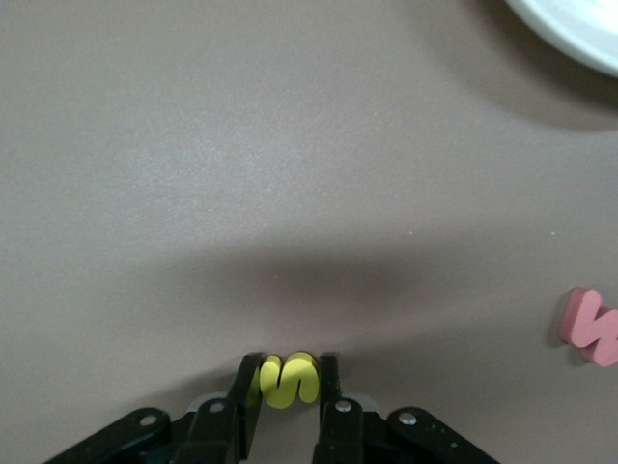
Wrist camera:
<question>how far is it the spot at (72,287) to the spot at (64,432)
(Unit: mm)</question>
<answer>61 mm</answer>
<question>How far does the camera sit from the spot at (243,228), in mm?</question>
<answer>156 mm</answer>
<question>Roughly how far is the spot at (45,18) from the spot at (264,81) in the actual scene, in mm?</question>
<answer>88 mm</answer>
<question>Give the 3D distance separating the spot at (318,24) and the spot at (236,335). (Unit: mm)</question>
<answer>135 mm</answer>
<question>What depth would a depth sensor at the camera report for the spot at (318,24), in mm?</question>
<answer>155 mm</answer>
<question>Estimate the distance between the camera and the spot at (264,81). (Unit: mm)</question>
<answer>154 mm</answer>
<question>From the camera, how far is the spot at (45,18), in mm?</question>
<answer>147 mm</answer>
